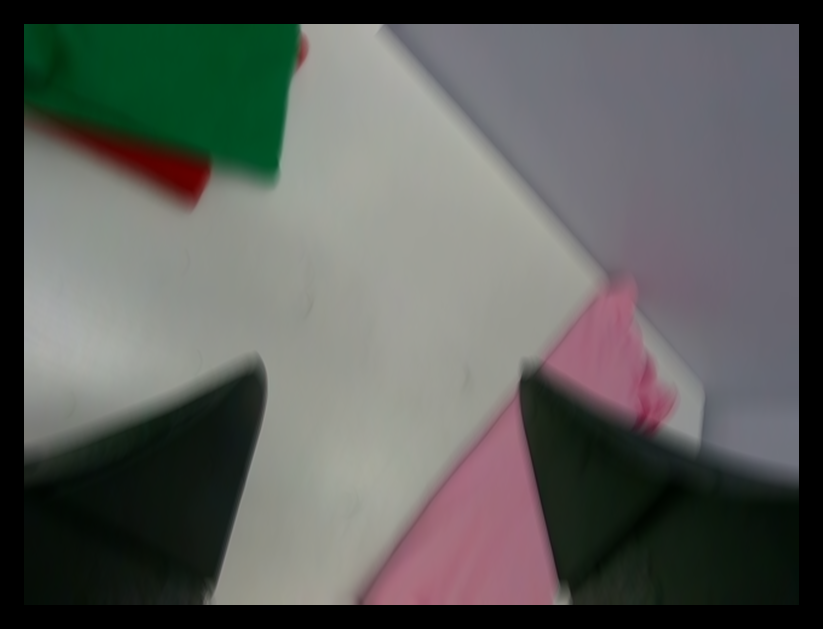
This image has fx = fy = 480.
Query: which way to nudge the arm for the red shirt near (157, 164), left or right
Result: left
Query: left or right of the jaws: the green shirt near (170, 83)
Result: left
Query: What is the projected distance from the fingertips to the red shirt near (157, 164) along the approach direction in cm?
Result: about 18.1cm
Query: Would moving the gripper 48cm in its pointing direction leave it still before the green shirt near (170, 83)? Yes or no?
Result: no
